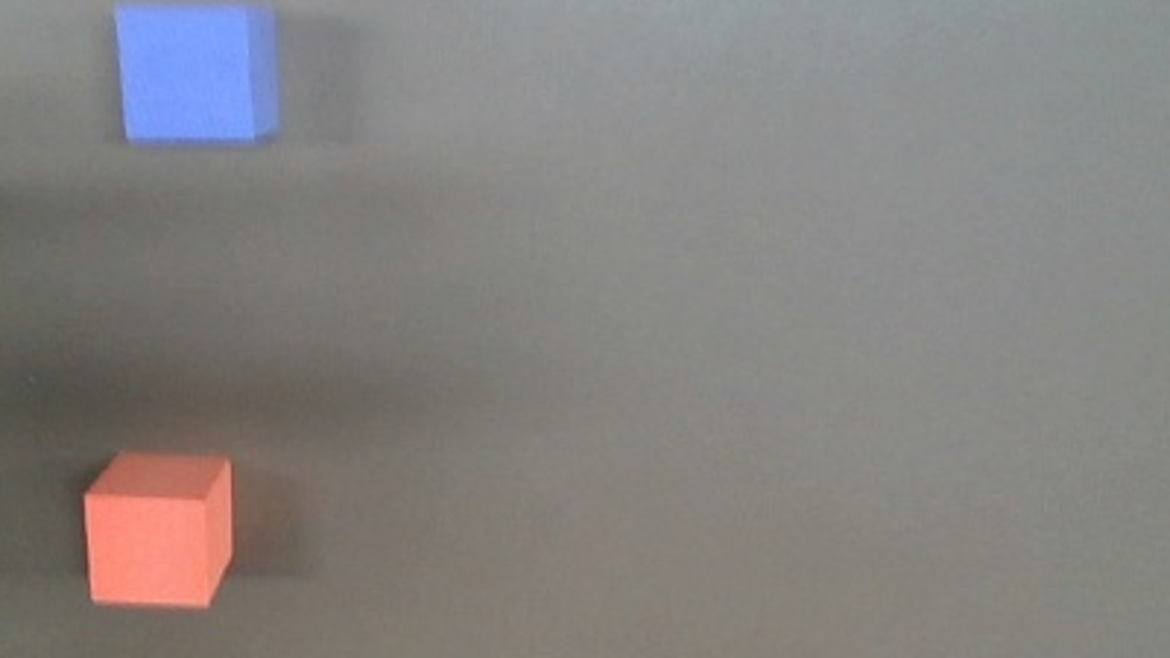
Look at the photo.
Suppose I mirror this picture across its vertical axis. Would the orange block seen at (x=159, y=513) then appear on the right or left?
right

Which of the blue block seen at (x=197, y=62) or the orange block seen at (x=159, y=513) sits with a smaller gap to the image's lower border?
the orange block

In a left-to-right scan of the image, is the blue block seen at (x=197, y=62) met after or before the midpoint?
before

